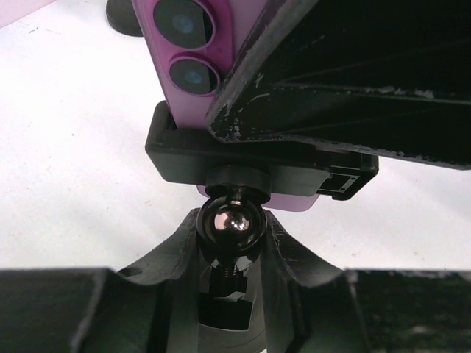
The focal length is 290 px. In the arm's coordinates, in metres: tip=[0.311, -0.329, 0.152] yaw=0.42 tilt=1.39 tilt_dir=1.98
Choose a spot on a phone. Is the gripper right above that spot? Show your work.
Phone: pixel (195, 37)
Going straight down, the gripper lands at: (234, 213)
Offset right in the image ≈ -0.013 m
Offset up in the image ≈ 0.017 m
Image right, in the arm's axes = (cos(yaw), sin(yaw)) = (cos(0.42), sin(0.42)) = (0.913, 0.408)
Image up, in the arm's axes = (-sin(yaw), cos(yaw)) = (-0.408, 0.913)
Move = offset right * image right + offset up * image up = -0.013 * (0.913, 0.408) + 0.017 * (-0.408, 0.913) = (-0.019, 0.010) m
New position = tip + move = (0.311, -0.329) + (-0.019, 0.010) = (0.292, -0.319) m
Distance to move = sqrt((-0.019)^2 + 0.010^2) = 0.021 m
Lined up (within 0.02 m)? 0.021 >= 0.02, so no
